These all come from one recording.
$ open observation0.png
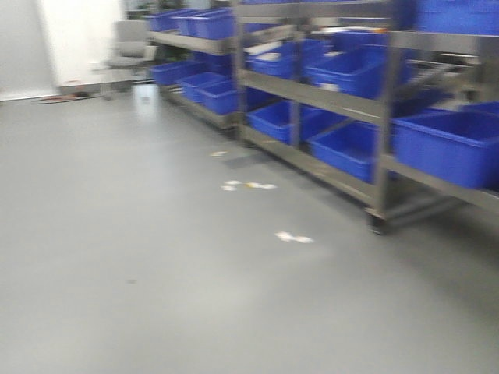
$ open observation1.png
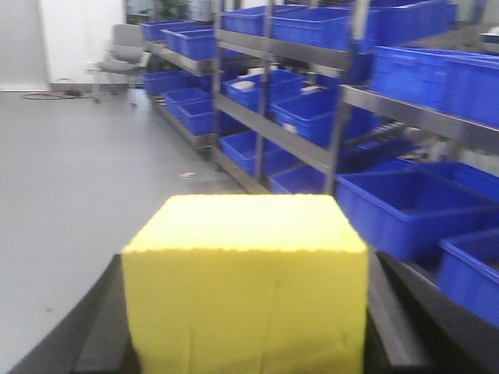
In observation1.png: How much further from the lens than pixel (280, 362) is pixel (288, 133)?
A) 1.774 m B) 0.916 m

A

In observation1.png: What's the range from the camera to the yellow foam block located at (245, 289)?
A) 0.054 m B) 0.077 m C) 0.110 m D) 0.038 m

B

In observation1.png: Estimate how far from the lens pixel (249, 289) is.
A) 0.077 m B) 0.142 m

A

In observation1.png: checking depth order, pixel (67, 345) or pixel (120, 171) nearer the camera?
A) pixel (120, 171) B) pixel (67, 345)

B

